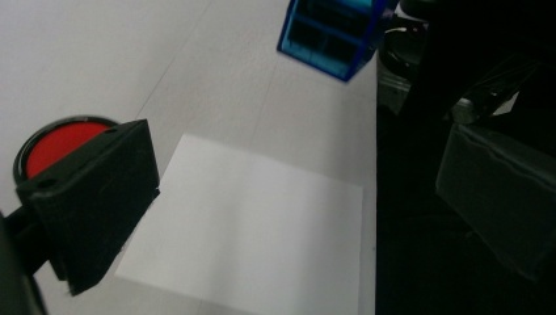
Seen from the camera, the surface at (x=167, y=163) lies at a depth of 20.7 centimetres.
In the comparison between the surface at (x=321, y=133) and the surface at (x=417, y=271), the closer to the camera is the surface at (x=417, y=271).
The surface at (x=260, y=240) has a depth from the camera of 19.2 centimetres.
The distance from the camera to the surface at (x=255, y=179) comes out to 21.5 centimetres.
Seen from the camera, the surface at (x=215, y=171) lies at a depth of 21.2 centimetres.
